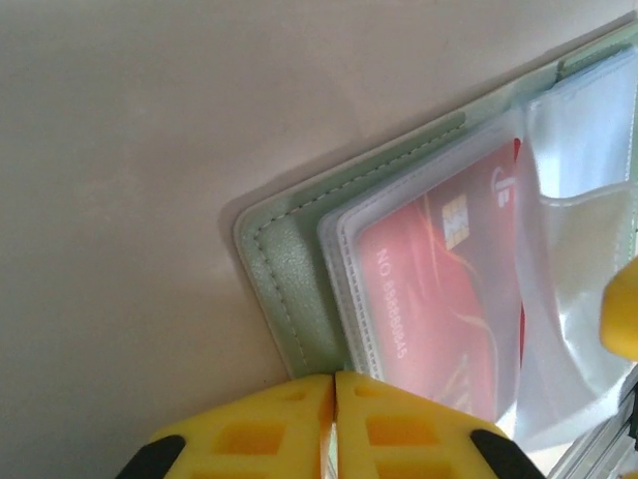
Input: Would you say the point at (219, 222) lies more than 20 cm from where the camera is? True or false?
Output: False
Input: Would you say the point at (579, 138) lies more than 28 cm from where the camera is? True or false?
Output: False
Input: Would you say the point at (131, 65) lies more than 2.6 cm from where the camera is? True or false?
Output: True
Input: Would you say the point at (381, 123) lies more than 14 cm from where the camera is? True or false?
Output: False
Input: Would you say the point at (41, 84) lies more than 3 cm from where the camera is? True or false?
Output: True
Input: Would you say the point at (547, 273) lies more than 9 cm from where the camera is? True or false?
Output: True
